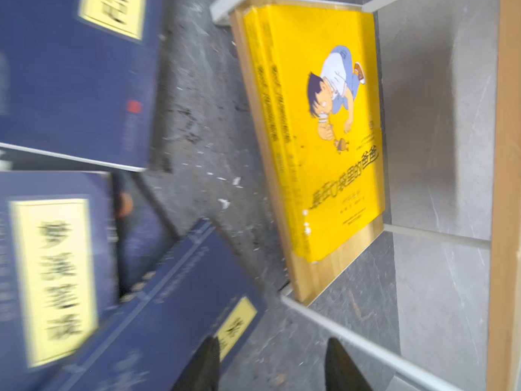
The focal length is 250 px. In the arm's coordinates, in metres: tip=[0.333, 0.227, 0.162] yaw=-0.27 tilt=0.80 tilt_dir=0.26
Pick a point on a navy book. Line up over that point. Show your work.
Navy book: pixel (22, 287)
Spot straight below the gripper: (158, 266)
Error right in the picture ≈ -0.069 m
Error up in the picture ≈ 0.003 m
Picture right, in the arm's axes = (cos(yaw), sin(yaw)) = (cos(-0.27), sin(-0.27)) = (0.964, -0.267)
Picture up, in the arm's axes = (-sin(yaw), cos(yaw)) = (0.267, 0.964)
Move = error right * picture right + error up * picture up = -0.069 * (0.964, -0.267) + 0.003 * (0.267, 0.964) = (-0.066, 0.021) m
Goal = tip + move = (0.333, 0.227) + (-0.066, 0.021) = (0.267, 0.248) m
Distance to move = sqrt((-0.066)^2 + 0.021^2) = 0.069 m
Lined up already (within 0.02 m)? 0.069 >= 0.02, so no
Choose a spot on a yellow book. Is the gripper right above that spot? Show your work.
Yellow book: pixel (322, 55)
Spot straight below the gripper: (158, 266)
Error right in the picture ≈ 0.140 m
Error up in the picture ≈ 0.162 m
Picture right, in the arm's axes = (cos(yaw), sin(yaw)) = (cos(-0.27), sin(-0.27)) = (0.964, -0.267)
Picture up, in the arm's axes = (-sin(yaw), cos(yaw)) = (0.267, 0.964)
Move = error right * picture right + error up * picture up = 0.140 * (0.964, -0.267) + 0.162 * (0.267, 0.964) = (0.178, 0.119) m
Goal = tip + move = (0.333, 0.227) + (0.178, 0.119) = (0.511, 0.346) m
Distance to move = sqrt(0.178^2 + 0.119^2) = 0.214 m
Lined up (within 0.02 m)? 0.214 >= 0.02, so no
